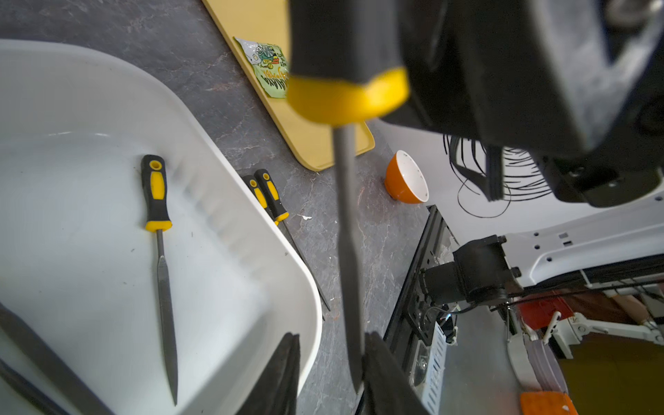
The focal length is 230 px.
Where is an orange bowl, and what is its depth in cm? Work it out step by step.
Location: (406, 186)
Endpoints: (391, 159), (416, 203)
Size in the image = sqrt((416 - 391)^2 + (203 - 159)^2) = 51 px
Real size ≈ 10.0 cm
Depth = focal length * real size / size in the image = 230 * 10.0 / 51 = 45.1 cm
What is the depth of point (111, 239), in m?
0.16
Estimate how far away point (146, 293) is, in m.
0.17
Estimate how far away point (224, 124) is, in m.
0.28
